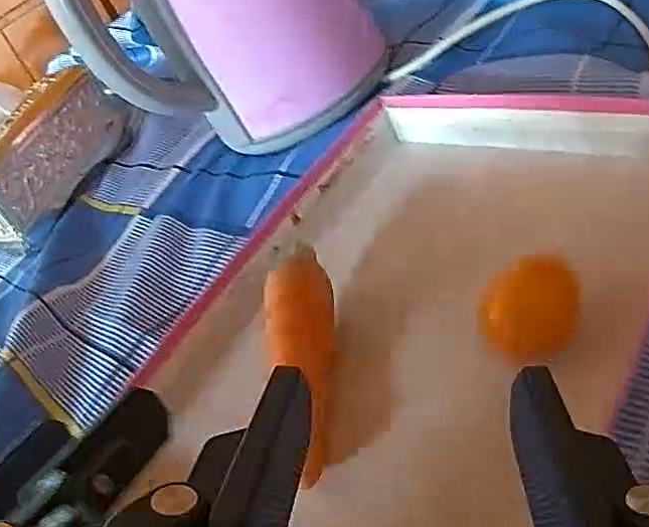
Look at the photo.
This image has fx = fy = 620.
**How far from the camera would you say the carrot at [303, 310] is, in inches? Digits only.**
9.5

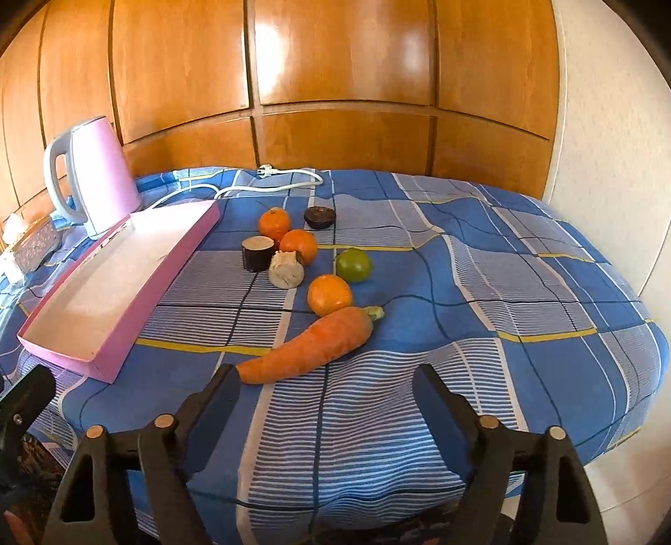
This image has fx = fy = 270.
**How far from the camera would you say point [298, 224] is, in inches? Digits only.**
14.4

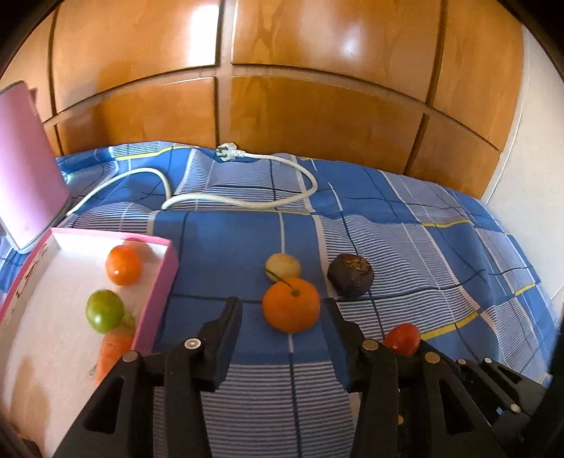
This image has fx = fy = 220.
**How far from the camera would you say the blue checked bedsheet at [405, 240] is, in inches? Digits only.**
9.3

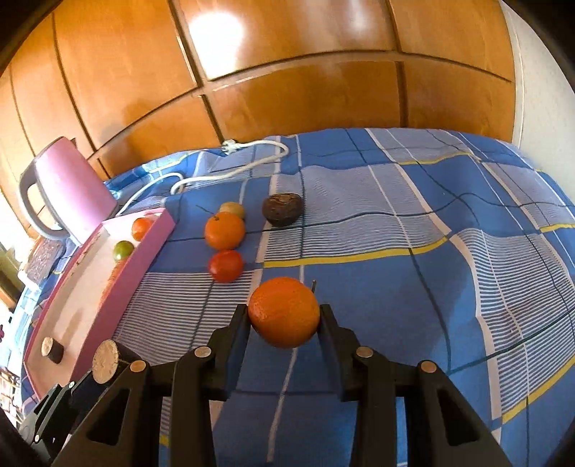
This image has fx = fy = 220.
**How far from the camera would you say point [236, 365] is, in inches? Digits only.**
3.2

